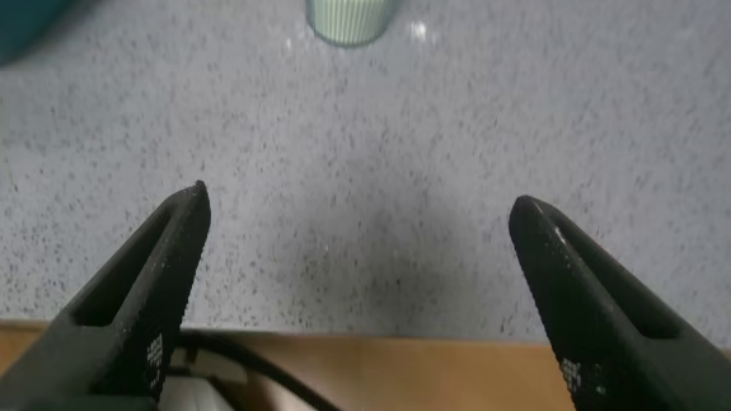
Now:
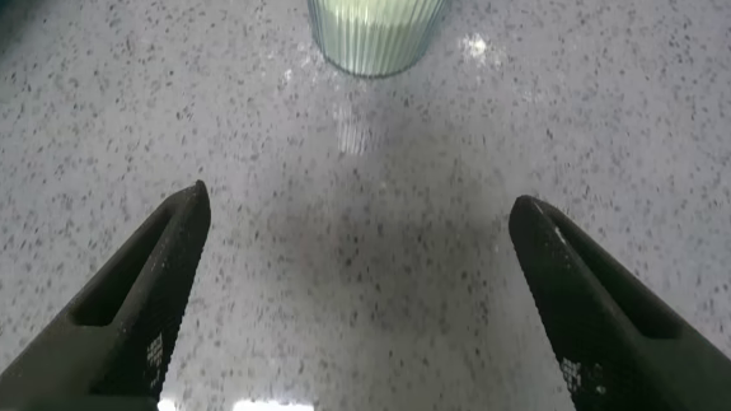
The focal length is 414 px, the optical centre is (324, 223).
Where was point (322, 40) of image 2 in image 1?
[313, 19]
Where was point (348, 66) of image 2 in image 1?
[331, 36]
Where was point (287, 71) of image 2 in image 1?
[288, 41]
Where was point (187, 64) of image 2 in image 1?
[216, 33]
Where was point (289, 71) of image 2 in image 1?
[289, 41]
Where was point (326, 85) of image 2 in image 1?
[316, 53]
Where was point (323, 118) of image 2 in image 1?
[313, 72]
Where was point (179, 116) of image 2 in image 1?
[211, 68]
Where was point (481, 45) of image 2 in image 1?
[422, 28]
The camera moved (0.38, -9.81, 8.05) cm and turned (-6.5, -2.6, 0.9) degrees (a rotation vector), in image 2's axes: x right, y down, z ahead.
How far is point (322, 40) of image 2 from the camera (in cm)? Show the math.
Match in image 1: (313, 19)
Lens distortion: small
Without the rotation = (313, 19) rotated by (6.5, 2.6, -0.9) degrees = (328, -43)
Shift in y = -43 - 40 = -83 px
Pixels from centre = -43 - 223 = -266 px
Depth = (focal length × move down - pixels from centre × move ahead) / shift = (414 × (-9.81) - (-266) × 8.05) / (-83) = (-4061.34 - (-2141.3)) / (-83) = -1920.04 / (-83) = 23.1 cm
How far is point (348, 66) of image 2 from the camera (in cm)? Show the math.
Match in image 1: (331, 36)
Lens distortion: small
Without the rotation = (331, 36) rotated by (6.5, 2.6, -0.9) degrees = (347, -25)
Shift in y = -25 - 66 = -91 px
Pixels from centre = -25 - 223 = -248 px
Depth = (focal length × move down - pixels from centre × move ahead) / shift = (414 × (-9.81) - (-248) × 8.05) / (-91) = (-4061.34 - (-1996.4)) / (-91) = -2064.94 / (-91) = 22.7 cm
